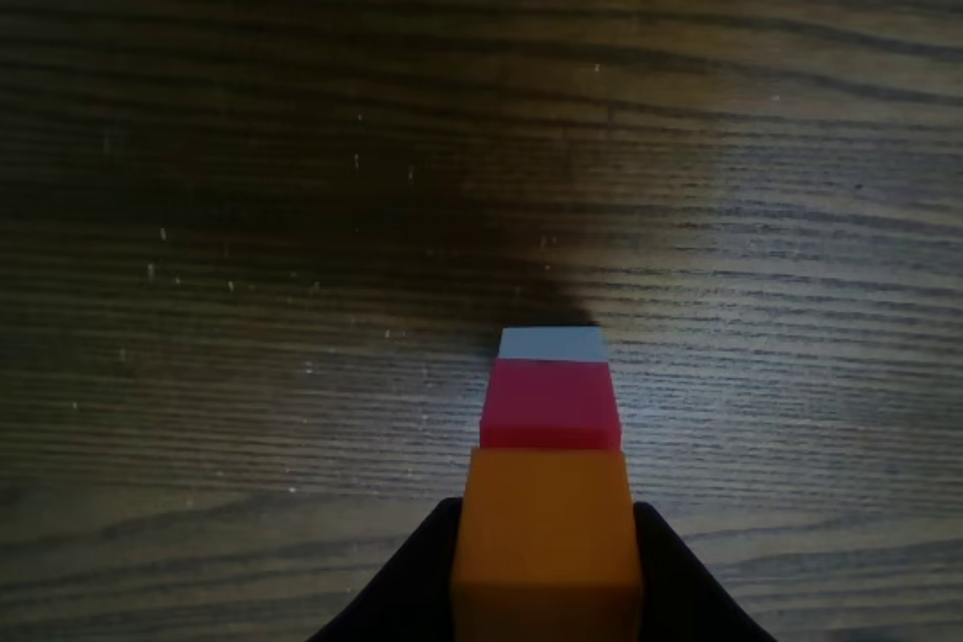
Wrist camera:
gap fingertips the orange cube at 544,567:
1.8 centimeters
